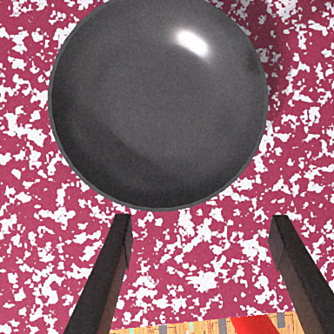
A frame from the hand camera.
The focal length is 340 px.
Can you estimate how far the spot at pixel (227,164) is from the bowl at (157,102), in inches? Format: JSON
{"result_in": 3.2}
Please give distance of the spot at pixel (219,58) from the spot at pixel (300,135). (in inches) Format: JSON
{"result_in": 3.9}
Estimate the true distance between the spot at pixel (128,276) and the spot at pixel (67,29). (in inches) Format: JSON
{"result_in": 8.7}
